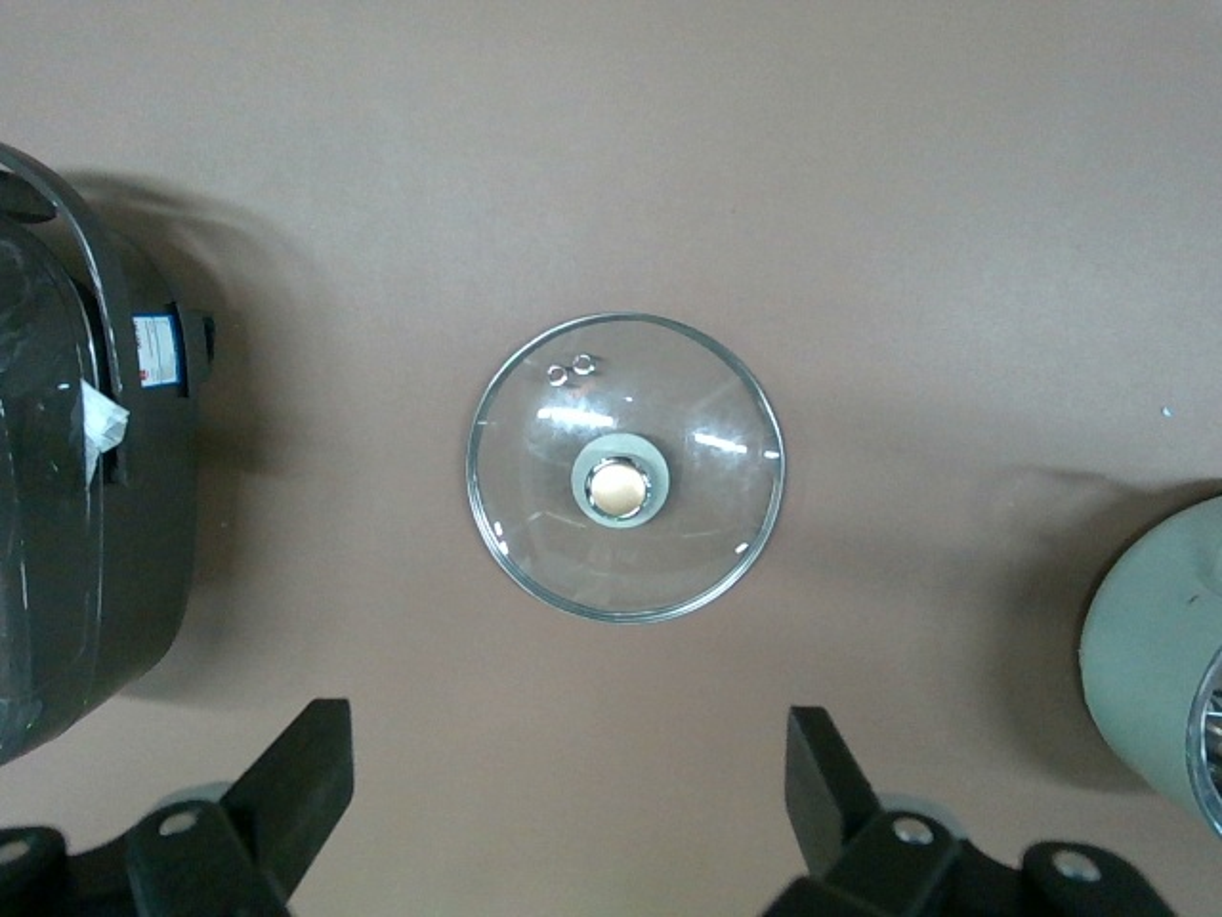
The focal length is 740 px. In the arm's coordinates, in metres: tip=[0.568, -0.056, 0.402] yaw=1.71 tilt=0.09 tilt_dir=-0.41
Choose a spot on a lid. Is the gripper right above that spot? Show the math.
Lid: at (625, 453)
Going straight down, the gripper lands at: (625, 475)
Error right in the picture ≈ 0.000 m
Error up in the picture ≈ 0.013 m
Picture right, in the arm's axes = (cos(yaw), sin(yaw)) = (cos(1.71), sin(1.71)) = (-0.139, 0.990)
Picture up, in the arm's axes = (-sin(yaw), cos(yaw)) = (-0.990, -0.139)
Move = error right * picture right + error up * picture up = 0.000 * (-0.139, 0.990) + 0.013 * (-0.990, -0.139) = (-0.013, -0.002) m
Target = tip + move = (0.568, -0.056) + (-0.013, -0.002) = (0.555, -0.058) m
Distance to move = sqrt((-0.013)^2 + (-0.002)^2) = 0.013 m
Lined up (within 0.02 m)? 0.013 < 0.02, so yes
